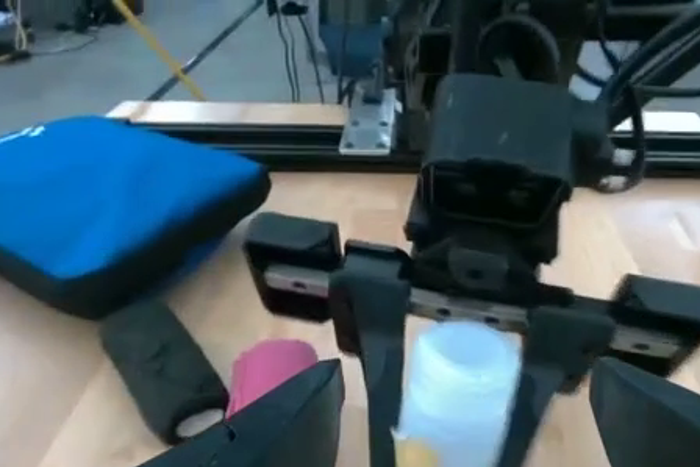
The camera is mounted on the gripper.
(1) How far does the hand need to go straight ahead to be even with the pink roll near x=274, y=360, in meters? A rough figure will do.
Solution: 0.15 m ahead.
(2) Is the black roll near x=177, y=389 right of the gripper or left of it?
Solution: Left, as far as I can tell.
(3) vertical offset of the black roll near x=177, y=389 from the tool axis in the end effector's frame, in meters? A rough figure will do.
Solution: Go 0.08 m down.
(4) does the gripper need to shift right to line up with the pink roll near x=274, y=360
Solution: No
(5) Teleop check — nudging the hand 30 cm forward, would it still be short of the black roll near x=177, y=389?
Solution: No
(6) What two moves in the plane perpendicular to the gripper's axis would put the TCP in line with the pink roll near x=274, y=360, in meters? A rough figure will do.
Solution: Move the gripper 0.09 m left and 0.08 m down.
